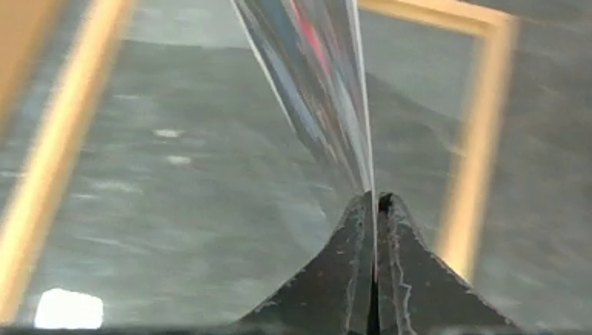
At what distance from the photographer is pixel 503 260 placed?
0.508 meters

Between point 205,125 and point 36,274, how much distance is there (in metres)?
0.165

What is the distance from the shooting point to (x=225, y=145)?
543 millimetres

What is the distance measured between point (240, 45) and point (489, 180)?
0.771 ft

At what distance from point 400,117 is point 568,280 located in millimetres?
186

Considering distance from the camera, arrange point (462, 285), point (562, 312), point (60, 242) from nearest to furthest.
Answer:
point (462, 285) < point (562, 312) < point (60, 242)

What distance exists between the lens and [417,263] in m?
0.101

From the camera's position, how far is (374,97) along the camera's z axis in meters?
0.546

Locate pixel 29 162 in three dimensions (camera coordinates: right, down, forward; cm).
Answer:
(-20.3, -0.5, 54.6)

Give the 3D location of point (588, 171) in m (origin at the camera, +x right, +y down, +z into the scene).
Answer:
(0.241, 0.004, 0.522)

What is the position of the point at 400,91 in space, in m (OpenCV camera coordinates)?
(0.088, -0.064, 0.547)

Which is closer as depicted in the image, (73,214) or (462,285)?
(462,285)

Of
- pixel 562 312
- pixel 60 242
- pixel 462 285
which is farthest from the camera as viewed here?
pixel 60 242

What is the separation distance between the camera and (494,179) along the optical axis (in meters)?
0.525

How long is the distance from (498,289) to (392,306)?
1.470ft

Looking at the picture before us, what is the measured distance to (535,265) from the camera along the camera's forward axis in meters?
0.506

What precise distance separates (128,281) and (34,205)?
0.299 ft

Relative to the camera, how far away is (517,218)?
20.32 inches

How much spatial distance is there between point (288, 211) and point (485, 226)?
0.511 ft

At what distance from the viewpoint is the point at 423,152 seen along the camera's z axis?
533mm

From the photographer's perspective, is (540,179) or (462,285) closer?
(462,285)

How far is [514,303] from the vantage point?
0.500m

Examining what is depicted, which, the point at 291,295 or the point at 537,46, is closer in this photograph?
the point at 291,295
